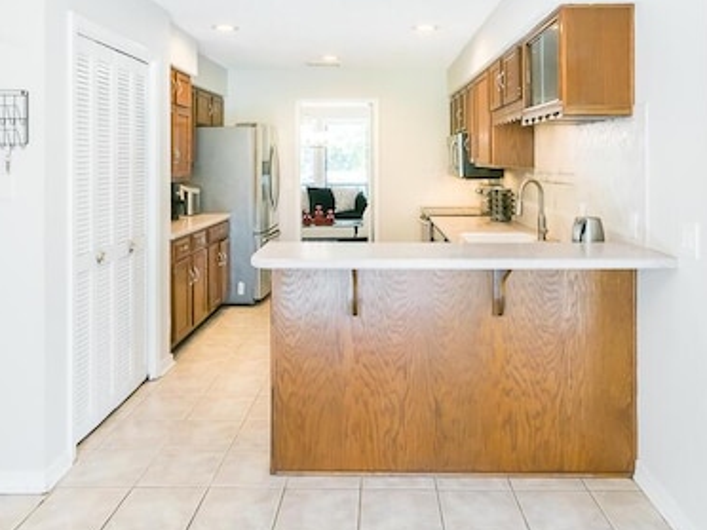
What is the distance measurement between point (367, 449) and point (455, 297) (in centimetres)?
76

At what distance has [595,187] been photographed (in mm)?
4007

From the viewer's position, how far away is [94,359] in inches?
159

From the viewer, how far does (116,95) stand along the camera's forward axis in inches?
167

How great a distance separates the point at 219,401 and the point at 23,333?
57.8 inches

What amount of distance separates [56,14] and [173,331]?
2.75 m

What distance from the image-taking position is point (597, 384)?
3346 mm

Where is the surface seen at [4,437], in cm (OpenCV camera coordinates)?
(-142, 71, 332)

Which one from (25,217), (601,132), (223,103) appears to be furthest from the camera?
(223,103)

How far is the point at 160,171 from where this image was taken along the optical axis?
5.00m

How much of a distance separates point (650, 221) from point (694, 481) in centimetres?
104

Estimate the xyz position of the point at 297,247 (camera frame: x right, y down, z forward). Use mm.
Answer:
(-253, -77, 3649)

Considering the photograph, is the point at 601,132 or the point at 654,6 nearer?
the point at 654,6

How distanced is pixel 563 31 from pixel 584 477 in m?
1.91

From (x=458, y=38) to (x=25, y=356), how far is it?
13.4ft

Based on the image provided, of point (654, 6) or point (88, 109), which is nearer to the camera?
point (654, 6)

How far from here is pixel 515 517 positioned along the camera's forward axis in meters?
2.98

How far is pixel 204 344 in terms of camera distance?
19.8ft

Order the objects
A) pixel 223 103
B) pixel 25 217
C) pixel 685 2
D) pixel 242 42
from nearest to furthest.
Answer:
pixel 685 2, pixel 25 217, pixel 242 42, pixel 223 103

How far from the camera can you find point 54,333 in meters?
3.44

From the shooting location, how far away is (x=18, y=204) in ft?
10.8

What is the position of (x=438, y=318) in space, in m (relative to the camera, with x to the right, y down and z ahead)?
(0.36, 0.23, 3.39)

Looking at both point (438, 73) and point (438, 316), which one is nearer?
point (438, 316)
